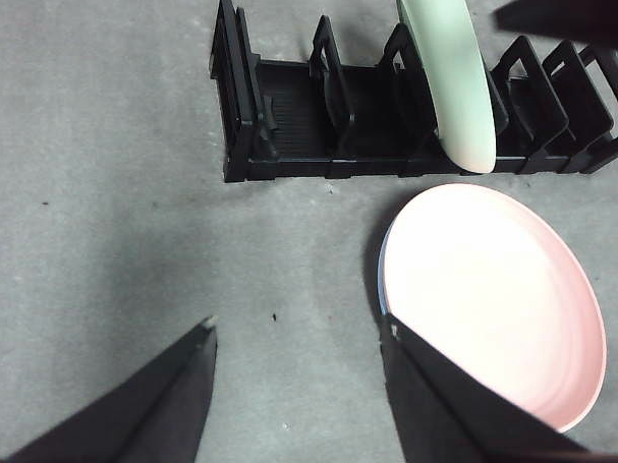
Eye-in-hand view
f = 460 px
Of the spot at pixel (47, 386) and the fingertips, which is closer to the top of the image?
the fingertips
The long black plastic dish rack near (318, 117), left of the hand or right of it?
right
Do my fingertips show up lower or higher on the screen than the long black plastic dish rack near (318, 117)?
lower
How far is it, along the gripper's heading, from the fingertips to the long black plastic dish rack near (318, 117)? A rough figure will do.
32 centimeters
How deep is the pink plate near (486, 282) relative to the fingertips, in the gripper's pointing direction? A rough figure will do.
25 centimeters
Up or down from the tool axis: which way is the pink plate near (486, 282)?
down
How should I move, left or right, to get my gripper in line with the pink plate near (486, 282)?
right
